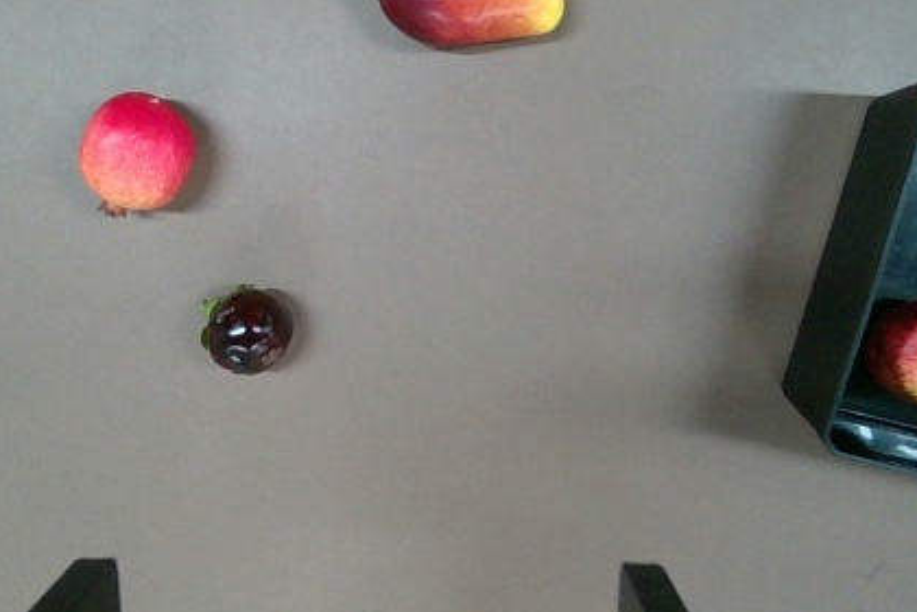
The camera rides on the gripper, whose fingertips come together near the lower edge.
Question: If the gripper moves 20 centimetres in the direction it points, is it still short of the plain red ball fruit at <140, 140>, or not?
Answer: Yes.

Question: sideways and vertical correction to aim the gripper at the plain red ball fruit at <140, 140>? No need to be exact. Say it as you would aloud.
Answer: Left seventeen centimetres, up twelve centimetres.

